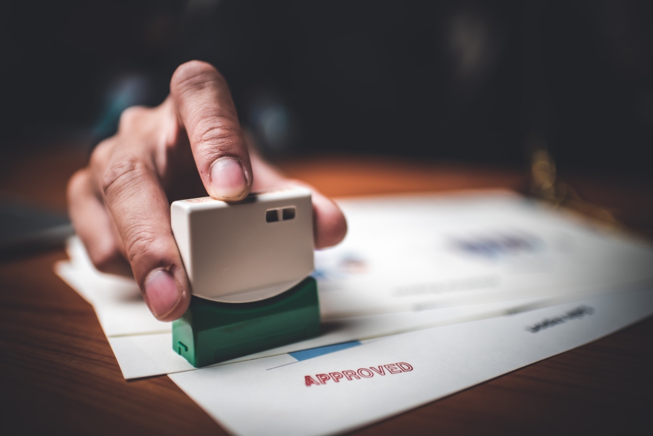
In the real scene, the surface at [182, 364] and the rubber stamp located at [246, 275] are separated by 4 centimetres, point to point.
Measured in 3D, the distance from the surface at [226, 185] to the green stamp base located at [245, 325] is 5 centimetres.
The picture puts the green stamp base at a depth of 20 centimetres.
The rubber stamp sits 20 centimetres from the camera.
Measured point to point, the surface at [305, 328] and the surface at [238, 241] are 4 centimetres apart.
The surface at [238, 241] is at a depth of 19 centimetres.
